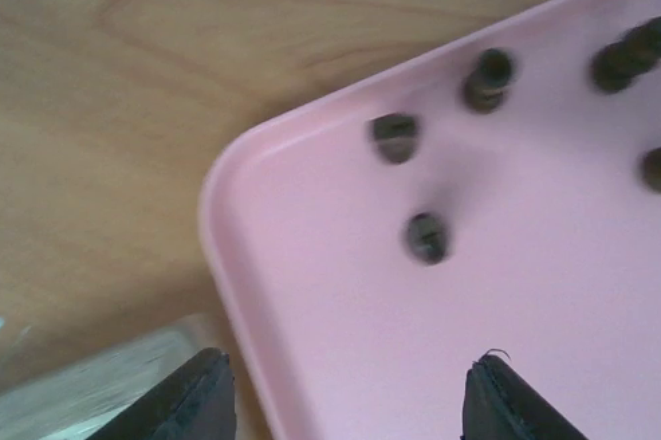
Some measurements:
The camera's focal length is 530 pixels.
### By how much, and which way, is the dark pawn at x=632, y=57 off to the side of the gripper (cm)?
right: 8.5 cm

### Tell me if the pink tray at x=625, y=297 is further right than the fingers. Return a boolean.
true

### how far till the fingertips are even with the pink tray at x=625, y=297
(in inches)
3.2 in

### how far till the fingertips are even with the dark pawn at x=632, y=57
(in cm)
9.4 cm

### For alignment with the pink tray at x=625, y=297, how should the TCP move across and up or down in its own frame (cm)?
right: 9.5 cm, down: 4.0 cm

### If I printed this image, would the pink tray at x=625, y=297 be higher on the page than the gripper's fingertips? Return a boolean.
true

